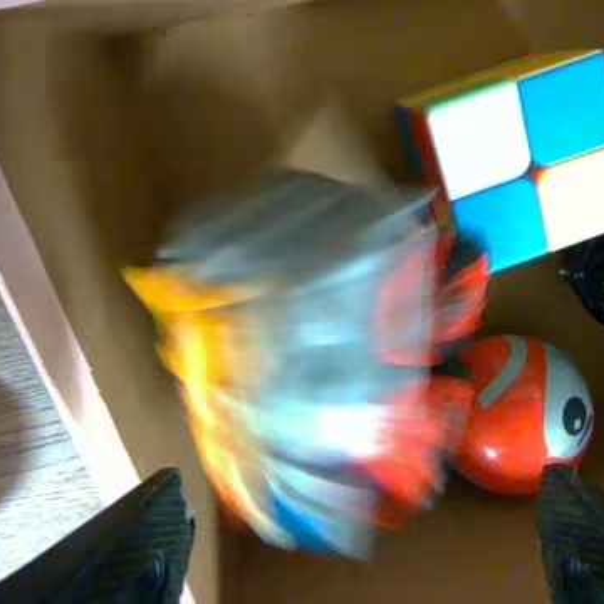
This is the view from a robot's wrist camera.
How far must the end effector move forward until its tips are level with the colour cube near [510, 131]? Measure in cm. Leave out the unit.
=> 8.0
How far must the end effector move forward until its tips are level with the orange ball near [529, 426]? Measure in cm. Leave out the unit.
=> 7.5
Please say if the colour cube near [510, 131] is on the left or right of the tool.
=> right
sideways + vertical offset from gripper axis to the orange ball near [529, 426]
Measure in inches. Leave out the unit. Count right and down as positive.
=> [2.1, 1.8]
